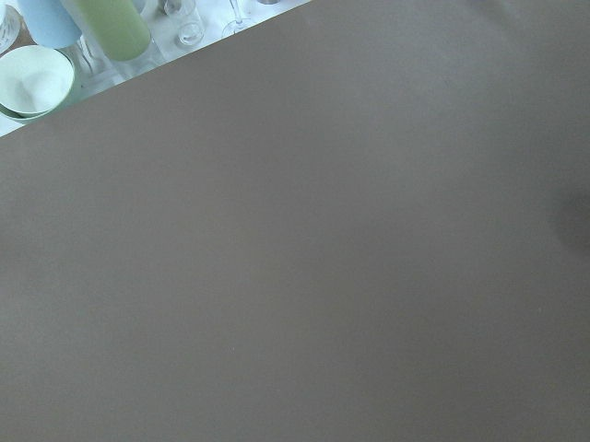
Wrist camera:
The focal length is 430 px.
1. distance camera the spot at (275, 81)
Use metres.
0.561 m
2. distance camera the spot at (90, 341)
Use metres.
0.475 m
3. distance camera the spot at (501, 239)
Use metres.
0.472 m
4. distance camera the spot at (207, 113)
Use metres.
0.554 m
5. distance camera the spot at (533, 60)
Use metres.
0.540 m
